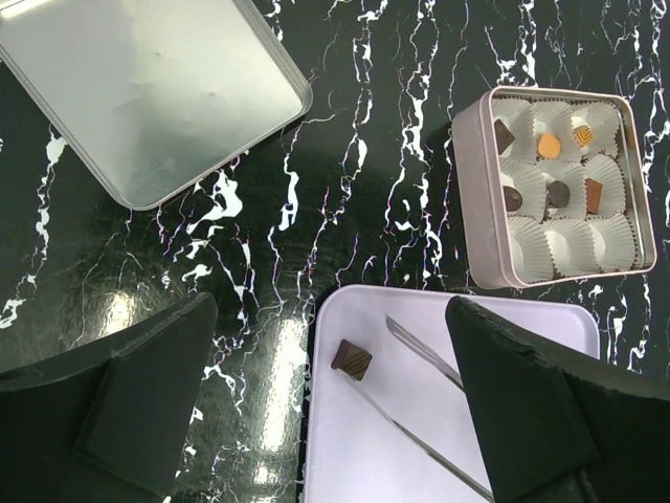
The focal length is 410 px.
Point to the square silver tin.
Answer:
(470, 200)

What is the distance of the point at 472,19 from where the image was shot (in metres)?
0.435

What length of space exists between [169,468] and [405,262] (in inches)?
11.55

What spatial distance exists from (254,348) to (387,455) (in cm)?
14.9

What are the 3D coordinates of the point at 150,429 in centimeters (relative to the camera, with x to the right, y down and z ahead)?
(-4.6, 4.2, 9.9)

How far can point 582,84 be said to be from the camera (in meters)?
0.476

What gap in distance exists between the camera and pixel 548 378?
8.2cm

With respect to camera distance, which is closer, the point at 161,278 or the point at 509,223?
the point at 161,278

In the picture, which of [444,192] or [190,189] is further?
[444,192]

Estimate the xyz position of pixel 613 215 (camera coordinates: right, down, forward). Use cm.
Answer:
(29.2, -4.2, 42.5)

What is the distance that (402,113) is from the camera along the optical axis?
15.51 inches

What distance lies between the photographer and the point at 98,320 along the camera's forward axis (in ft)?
0.965

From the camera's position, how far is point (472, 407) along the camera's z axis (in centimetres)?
12.6

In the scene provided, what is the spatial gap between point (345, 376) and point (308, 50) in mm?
292

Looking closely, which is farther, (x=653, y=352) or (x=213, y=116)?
(x=653, y=352)

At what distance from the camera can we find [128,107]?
316mm

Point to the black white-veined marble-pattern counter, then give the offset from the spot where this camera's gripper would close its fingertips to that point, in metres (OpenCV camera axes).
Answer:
(345, 156), offset (0.010, -0.109, 0.221)

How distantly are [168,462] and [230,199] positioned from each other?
249mm

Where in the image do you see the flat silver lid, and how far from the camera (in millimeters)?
[157,94], 324 millimeters

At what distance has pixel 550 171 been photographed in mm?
424
